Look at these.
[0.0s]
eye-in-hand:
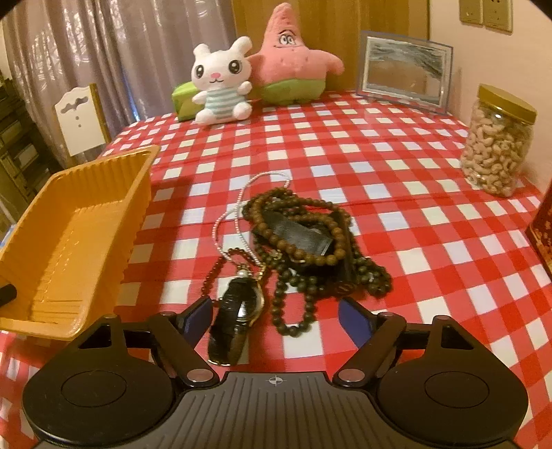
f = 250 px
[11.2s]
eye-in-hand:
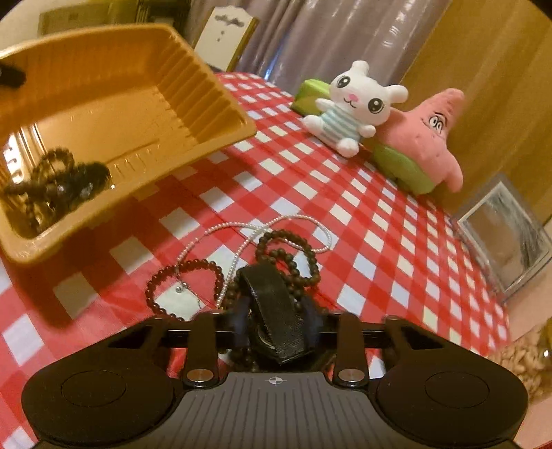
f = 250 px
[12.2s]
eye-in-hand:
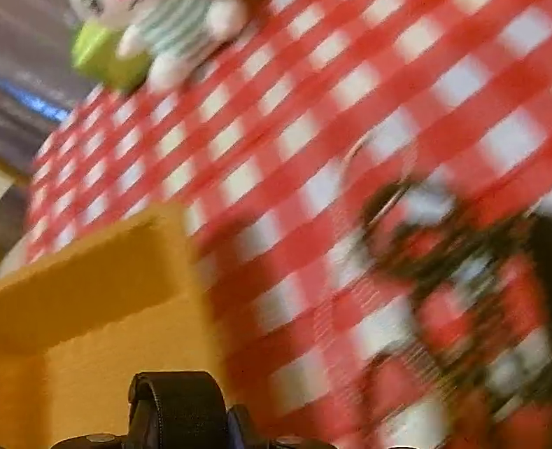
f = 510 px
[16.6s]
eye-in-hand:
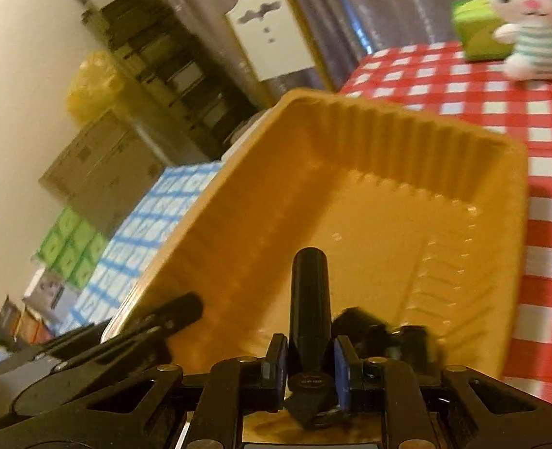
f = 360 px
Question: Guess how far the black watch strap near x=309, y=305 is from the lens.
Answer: 135 mm.

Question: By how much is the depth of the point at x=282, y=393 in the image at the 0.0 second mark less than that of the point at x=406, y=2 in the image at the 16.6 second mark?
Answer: 1160 mm.

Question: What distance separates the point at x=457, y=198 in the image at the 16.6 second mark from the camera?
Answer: 285 mm.

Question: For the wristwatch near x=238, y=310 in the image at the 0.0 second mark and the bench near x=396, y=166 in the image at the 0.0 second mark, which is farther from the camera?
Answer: The bench.

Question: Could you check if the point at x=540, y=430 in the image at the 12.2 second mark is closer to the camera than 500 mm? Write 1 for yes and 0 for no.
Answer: 1

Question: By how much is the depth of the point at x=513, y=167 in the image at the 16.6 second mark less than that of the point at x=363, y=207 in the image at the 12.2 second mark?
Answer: 83 mm.

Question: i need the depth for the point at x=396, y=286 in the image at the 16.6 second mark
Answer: 254 mm.

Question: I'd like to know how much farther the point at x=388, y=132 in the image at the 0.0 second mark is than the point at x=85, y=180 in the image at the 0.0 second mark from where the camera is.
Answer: 98 mm.

